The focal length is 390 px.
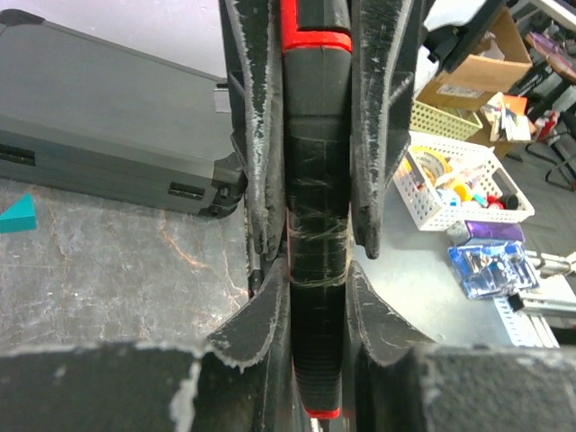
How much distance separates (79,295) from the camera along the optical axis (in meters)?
0.442

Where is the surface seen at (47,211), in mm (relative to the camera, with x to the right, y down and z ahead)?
(-286, -6, 490)

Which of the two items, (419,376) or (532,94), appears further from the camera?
(532,94)

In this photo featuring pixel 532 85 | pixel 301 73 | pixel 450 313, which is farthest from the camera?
pixel 532 85

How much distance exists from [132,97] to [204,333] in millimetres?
312

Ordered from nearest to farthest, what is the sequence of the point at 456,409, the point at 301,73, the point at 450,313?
the point at 456,409 < the point at 301,73 < the point at 450,313

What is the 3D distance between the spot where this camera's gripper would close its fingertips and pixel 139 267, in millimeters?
391

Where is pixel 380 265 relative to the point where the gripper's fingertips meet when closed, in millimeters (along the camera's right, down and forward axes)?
(144, 63, 495)

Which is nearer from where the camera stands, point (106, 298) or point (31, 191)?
point (106, 298)

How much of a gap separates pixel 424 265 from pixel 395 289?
9.9 centimetres

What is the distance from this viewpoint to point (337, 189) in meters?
0.101

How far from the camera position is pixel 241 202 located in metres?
0.607

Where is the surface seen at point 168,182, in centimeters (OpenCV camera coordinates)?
(-14.8, -4.2, 50.4)

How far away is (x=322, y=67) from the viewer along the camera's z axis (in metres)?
0.093

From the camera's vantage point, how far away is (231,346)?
0.237 feet

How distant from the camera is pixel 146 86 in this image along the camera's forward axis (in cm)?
53.8

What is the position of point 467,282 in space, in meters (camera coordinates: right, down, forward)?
(0.333, 0.122, 0.690)

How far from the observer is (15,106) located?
0.443 m

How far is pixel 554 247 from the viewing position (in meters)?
2.626

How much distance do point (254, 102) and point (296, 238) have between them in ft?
0.122

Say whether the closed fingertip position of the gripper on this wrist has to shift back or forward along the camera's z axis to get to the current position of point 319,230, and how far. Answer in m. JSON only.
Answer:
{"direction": "back", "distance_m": 0.044}

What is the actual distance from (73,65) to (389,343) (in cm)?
56.8

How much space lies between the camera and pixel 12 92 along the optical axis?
0.453m

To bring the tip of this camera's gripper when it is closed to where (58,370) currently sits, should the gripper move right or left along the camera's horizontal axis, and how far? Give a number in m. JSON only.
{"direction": "left", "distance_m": 0.031}

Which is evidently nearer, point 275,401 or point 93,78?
point 275,401

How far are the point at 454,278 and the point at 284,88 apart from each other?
2.256ft

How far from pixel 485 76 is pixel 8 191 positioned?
0.939 metres
